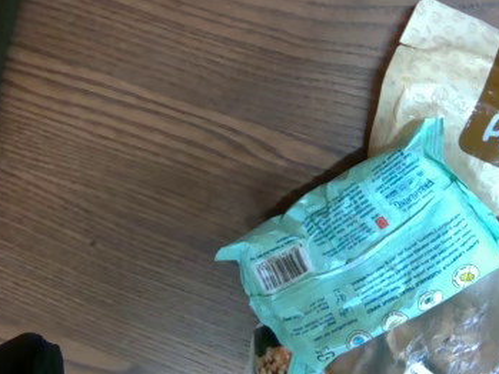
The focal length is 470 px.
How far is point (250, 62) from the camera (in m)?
0.25
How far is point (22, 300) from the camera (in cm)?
29.1
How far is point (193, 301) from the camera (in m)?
0.28
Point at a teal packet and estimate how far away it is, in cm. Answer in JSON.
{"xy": [388, 239], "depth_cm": 21.4}
